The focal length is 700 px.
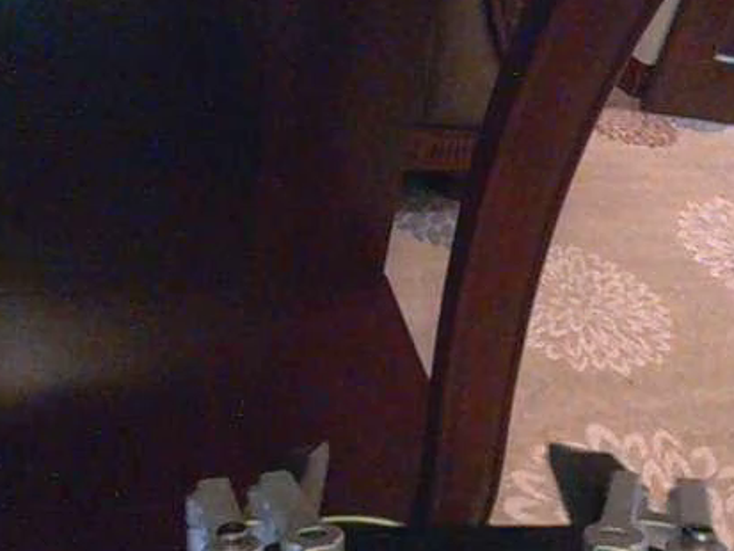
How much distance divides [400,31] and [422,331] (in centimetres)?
41.8

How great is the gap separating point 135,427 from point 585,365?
62.5 cm

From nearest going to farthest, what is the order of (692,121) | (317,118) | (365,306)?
(317,118)
(365,306)
(692,121)

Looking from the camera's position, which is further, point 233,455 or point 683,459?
point 683,459

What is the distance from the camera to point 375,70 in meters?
0.788

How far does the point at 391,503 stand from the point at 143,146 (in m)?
0.456

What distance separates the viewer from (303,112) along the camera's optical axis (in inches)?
31.13

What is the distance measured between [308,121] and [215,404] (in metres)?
0.332

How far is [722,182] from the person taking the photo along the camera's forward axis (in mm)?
1599

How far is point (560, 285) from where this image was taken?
1.160m

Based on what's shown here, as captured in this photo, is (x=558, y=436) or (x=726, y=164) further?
(x=726, y=164)

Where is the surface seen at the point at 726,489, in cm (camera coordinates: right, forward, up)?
(45.9, 84.9, -27.4)

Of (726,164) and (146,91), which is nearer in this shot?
(146,91)

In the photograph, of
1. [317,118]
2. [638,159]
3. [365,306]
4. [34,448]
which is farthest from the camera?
[638,159]

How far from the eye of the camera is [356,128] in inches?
32.35

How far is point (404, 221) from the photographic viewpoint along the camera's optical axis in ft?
4.032

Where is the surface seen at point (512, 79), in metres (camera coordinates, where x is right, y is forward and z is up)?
(0.091, 0.434, 0.122)

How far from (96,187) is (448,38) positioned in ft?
2.012

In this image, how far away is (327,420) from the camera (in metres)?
0.772

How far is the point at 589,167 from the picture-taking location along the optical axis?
1535mm

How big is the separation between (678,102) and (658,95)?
6.1 cm

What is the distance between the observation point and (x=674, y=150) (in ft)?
5.591

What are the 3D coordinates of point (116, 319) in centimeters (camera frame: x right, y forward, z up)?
(-29.0, 82.5, -5.1)
